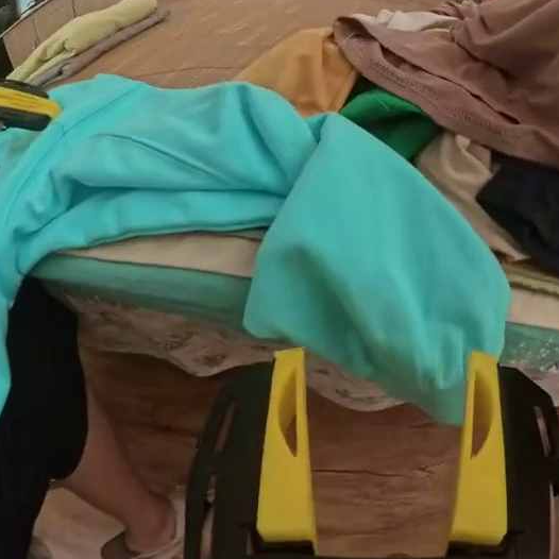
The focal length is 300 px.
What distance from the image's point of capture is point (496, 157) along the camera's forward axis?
19.3 cm

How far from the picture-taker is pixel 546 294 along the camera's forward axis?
0.18 meters

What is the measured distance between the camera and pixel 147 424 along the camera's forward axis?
66.6 cm

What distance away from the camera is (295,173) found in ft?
0.68

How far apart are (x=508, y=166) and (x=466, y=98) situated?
0.07 metres

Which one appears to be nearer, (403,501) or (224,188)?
(224,188)

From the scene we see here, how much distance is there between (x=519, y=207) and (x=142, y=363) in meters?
0.82

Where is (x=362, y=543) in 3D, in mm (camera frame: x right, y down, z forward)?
(151, 589, 479)

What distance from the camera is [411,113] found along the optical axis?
21.0 centimetres

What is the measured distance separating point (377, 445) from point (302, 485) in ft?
2.12

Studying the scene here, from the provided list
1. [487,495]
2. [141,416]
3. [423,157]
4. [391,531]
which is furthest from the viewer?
[141,416]

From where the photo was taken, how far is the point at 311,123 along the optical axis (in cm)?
21.2

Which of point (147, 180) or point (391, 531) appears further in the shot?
point (391, 531)

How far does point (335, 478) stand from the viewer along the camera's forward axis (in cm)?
56.0

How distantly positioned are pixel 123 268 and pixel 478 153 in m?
0.28

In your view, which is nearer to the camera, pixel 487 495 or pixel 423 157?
pixel 487 495

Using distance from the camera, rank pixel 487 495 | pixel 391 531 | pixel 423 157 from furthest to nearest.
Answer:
pixel 391 531
pixel 423 157
pixel 487 495

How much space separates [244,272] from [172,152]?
11.4 cm

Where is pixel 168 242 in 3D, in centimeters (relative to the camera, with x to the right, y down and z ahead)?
(-8.2, -2.9, 22.2)

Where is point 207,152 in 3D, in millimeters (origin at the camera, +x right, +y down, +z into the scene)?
(-56, -94, 220)

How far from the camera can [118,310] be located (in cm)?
27.3

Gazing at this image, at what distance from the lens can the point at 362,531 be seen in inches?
19.38

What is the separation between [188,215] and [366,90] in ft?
0.56
